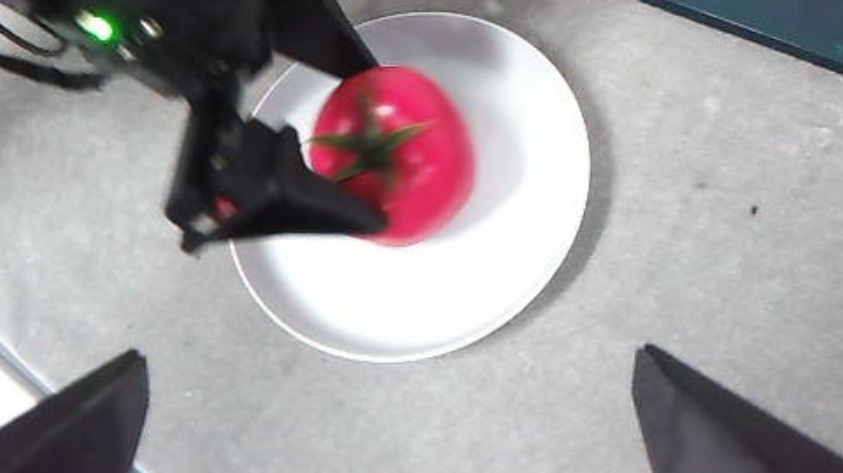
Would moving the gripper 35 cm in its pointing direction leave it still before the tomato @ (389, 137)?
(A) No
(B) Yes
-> A
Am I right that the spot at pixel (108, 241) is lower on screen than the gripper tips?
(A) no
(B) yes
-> A
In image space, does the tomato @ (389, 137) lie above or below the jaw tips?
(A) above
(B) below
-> A
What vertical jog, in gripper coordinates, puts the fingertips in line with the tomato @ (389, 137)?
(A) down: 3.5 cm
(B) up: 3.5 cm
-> A
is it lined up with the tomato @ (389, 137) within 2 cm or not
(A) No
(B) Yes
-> A
